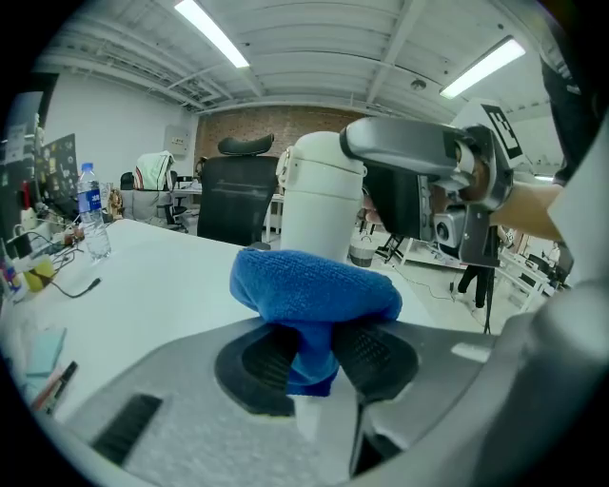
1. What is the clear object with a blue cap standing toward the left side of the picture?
A plastic water bottle
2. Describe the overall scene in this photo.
A gripper holds a bunched blue cloth near a white table in a bright workshop-like office. Behind it are a white robot arm, a black office chair and a brick wall, with long lights on the white ceiling. The left side of the table is cluttered with a bottle, cables and other small items.
3. What's the length of the vector from the spot at [227, 124] to the spot at [425, 257]? In centimeters, please. Use a full sentence.
From the spot at [227, 124] to the spot at [425, 257] it is 477 cm.
4. The spot at [277, 201] and the spot at [210, 179]: which is further from the camera? Use a full sentence.
Out of the spot at [277, 201] and the spot at [210, 179], the one further from the camera is the spot at [277, 201].
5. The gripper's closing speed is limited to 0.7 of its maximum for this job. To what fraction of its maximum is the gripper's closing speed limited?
The gripper's closing speed is limited to 0.7 of its maximum.
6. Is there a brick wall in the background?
Yes, there is.
7. I want to know how far the spot at [425, 257] is from the camera. In centimeters, please. Use a full sentence.
The estimated depth of the spot at [425, 257] from the camera is 230 cm.
8. Looking at this photo, what's the depth of the cloth at [313, 284]? In centimeters, please. Use a full sentence.
Seen from the camera, the cloth at [313, 284] lies at a depth of 7 cm.
